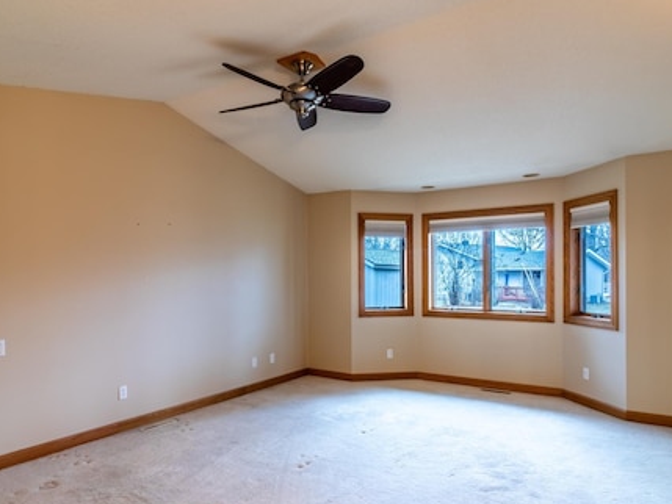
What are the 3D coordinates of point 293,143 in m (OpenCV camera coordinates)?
(-0.43, -1.11, 5.06)

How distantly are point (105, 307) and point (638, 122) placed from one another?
15.1 feet

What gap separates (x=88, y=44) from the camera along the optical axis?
3139 mm

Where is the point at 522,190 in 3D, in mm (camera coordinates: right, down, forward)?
(2147, -700, 5611)

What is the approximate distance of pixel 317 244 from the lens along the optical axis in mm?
6436

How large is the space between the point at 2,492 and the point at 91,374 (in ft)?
3.64

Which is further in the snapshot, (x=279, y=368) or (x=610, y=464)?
(x=279, y=368)

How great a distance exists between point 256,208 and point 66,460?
3180mm

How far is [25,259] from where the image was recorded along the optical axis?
3.65 meters

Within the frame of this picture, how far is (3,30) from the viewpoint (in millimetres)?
2858

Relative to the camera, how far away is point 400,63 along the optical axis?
11.4 feet

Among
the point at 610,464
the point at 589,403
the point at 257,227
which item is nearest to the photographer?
the point at 610,464

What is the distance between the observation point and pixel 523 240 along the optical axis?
571 cm

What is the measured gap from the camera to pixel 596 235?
5.06 m

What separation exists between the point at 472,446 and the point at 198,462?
6.94 feet

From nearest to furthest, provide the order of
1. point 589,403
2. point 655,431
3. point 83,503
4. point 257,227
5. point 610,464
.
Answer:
point 83,503, point 610,464, point 655,431, point 589,403, point 257,227

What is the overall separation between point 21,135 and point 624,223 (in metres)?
5.13

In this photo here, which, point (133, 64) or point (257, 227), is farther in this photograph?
point (257, 227)

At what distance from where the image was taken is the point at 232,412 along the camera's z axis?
4.73 meters

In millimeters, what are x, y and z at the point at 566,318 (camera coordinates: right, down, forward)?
(2531, 739, 5258)

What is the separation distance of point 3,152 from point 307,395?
3621mm

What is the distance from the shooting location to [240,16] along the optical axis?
2850 mm

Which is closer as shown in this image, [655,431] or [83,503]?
[83,503]
